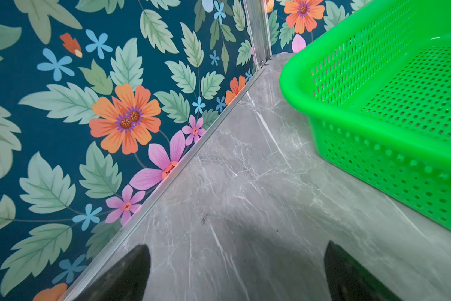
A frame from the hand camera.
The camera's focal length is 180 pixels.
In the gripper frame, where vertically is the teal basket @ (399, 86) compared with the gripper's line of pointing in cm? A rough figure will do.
4cm up

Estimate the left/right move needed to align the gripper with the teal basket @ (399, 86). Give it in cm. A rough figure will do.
24cm right

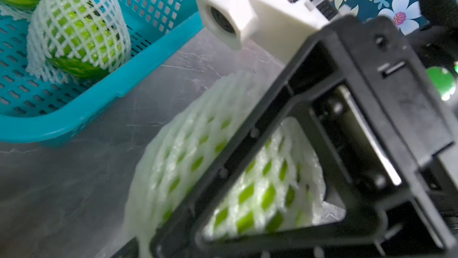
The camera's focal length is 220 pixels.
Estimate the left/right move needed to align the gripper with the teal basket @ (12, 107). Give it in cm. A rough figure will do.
23cm left

